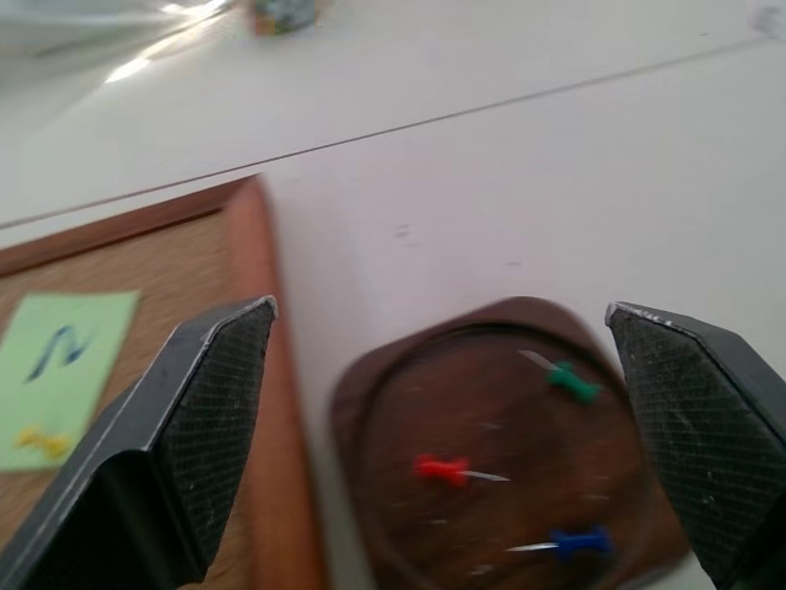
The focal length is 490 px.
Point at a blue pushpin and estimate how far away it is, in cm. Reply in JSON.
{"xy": [566, 543], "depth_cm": 12.4}
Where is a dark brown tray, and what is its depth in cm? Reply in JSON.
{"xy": [448, 392], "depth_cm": 15.3}
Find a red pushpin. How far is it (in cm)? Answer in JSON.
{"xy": [455, 472], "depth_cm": 13.8}
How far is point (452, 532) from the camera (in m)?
0.129
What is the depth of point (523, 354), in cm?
15.8
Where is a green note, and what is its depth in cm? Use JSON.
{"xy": [62, 344], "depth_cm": 19.3}
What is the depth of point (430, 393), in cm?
15.3
